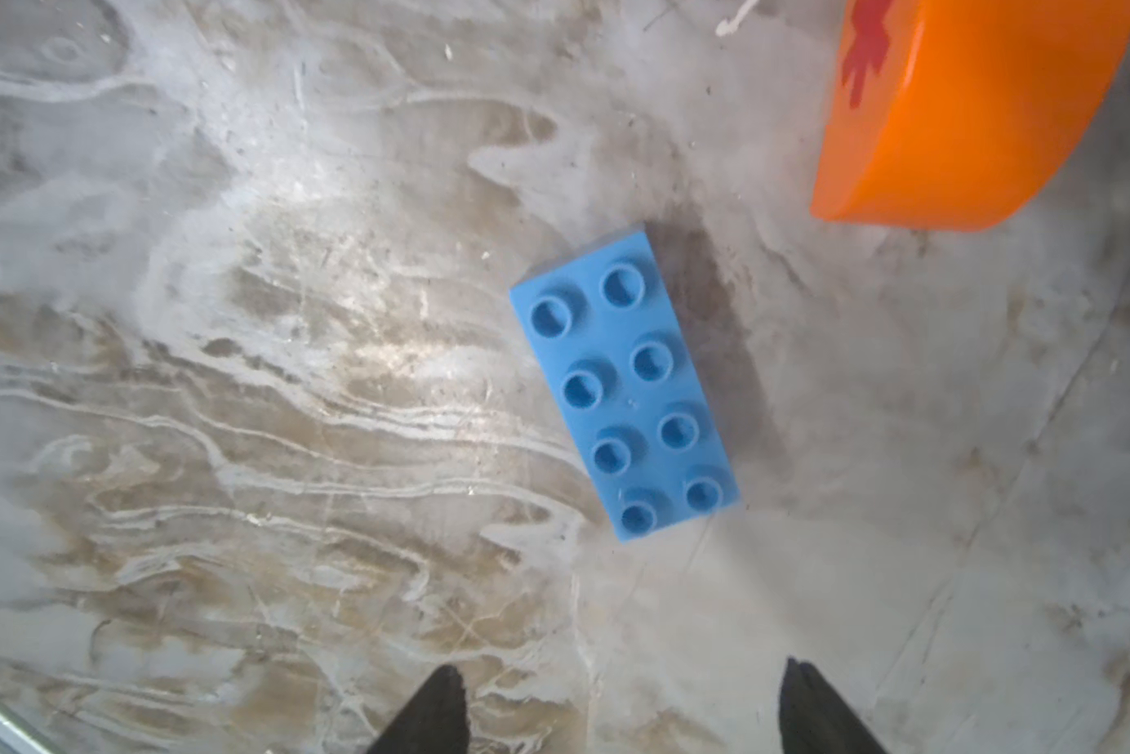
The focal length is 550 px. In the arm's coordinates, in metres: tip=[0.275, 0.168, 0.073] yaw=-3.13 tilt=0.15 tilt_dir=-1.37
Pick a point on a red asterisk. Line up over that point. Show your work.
Red asterisk: at (871, 24)
Spot straight below the gripper: (636, 554)
Error right in the image ≈ 0.041 m
Error up in the image ≈ 0.104 m
Image right, in the arm's axes = (cos(yaw), sin(yaw)) = (cos(-3.13), sin(-3.13)) = (-1.000, -0.012)
Image up, in the arm's axes = (-sin(yaw), cos(yaw)) = (0.012, -1.000)
Move = error right * image right + error up * image up = 0.041 * (-1.000, -0.012) + 0.104 * (0.012, -1.000) = (-0.040, -0.104) m
New position = tip + move = (0.275, 0.168) + (-0.040, -0.104) = (0.235, 0.064) m
Length of the move = sqrt((-0.040)^2 + (-0.104)^2) = 0.111 m
Lined up already (within 0.02 m)? 0.111 >= 0.02, so no
